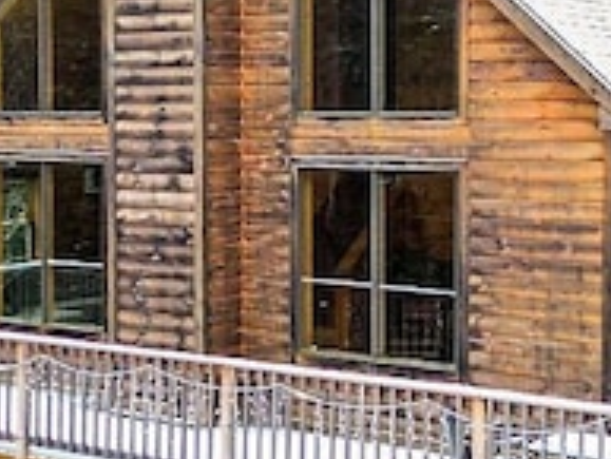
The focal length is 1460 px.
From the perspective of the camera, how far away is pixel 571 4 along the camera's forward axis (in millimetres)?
11424

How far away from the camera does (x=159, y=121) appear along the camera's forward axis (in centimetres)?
1282

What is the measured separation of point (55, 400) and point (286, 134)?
296 centimetres

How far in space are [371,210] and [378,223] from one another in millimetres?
125

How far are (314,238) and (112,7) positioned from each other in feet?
9.35

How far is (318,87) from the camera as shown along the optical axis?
12.5m

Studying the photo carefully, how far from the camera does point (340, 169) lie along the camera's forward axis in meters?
12.3

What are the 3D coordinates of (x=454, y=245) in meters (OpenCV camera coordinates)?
(1.19, 0.13, 11.55)

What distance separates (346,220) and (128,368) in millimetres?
2202

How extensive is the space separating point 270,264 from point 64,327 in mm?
2510

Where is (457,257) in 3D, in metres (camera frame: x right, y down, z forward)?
(1.20, 0.23, 11.48)

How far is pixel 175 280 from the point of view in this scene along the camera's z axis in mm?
12744

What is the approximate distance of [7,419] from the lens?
482 inches

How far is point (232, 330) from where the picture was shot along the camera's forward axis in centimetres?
1279

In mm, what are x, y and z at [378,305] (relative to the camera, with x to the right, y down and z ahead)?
(605, 629, 12018)

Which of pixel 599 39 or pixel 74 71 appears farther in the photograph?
pixel 74 71

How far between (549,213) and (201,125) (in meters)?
3.23

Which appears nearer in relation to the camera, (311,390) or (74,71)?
(311,390)

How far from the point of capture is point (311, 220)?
1251 centimetres

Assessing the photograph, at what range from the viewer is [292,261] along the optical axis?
12512 mm
